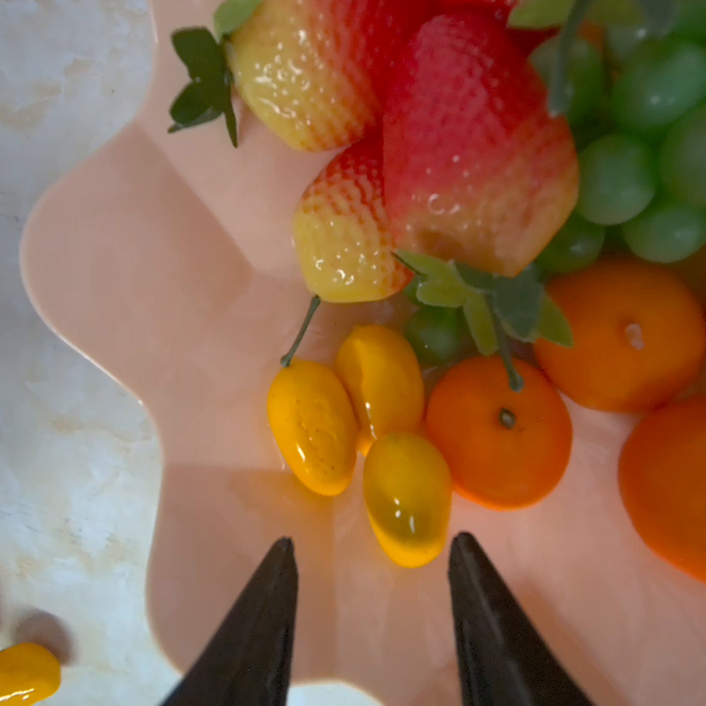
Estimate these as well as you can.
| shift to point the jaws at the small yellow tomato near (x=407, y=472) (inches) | 0.3 right; 0.4 up |
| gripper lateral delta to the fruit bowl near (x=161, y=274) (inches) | 2.5 left |
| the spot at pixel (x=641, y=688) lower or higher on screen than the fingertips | lower |
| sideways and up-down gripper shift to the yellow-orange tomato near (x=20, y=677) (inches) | 6.3 left; 4.9 down |
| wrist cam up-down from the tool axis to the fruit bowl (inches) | 1.9 up |
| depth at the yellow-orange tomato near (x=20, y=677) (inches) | 7.2 |
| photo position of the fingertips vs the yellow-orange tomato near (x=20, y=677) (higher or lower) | higher |
